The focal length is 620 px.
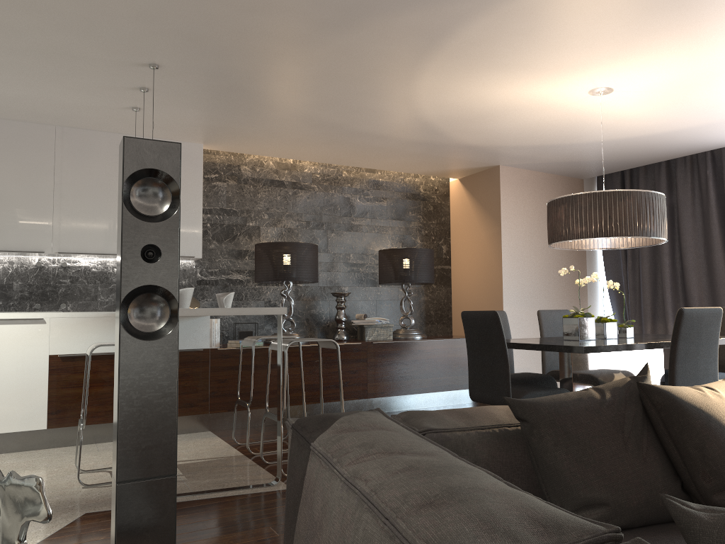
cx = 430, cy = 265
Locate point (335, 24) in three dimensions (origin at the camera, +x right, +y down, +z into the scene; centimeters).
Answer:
(-51, -129, 333)

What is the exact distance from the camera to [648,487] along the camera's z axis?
1.53 m

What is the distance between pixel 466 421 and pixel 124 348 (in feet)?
3.01

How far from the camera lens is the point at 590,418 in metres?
1.60

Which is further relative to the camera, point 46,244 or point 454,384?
point 454,384

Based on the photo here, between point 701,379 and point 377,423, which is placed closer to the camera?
point 377,423

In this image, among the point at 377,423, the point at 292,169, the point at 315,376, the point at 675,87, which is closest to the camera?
the point at 377,423

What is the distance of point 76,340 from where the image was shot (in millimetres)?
4678

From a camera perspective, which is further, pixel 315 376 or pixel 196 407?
pixel 315 376

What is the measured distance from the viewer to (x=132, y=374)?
1.05 m

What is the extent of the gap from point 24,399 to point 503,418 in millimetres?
4218

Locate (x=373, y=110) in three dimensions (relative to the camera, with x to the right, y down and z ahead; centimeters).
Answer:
(-44, -118, 476)

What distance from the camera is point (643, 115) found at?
195 inches

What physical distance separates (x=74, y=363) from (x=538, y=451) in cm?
428

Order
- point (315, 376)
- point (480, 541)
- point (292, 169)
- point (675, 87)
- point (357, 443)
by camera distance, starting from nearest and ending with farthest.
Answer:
point (480, 541) → point (357, 443) → point (675, 87) → point (315, 376) → point (292, 169)

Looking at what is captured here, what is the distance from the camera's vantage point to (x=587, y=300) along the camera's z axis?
7.26 metres

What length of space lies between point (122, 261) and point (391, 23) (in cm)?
263

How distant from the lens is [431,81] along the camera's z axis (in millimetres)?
4177

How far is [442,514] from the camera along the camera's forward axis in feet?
2.76

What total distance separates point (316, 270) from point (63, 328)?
84.0 inches

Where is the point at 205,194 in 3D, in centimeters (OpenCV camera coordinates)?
(-215, -68, 593)

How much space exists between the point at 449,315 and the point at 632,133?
9.67 feet

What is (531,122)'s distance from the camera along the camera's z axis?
513 cm
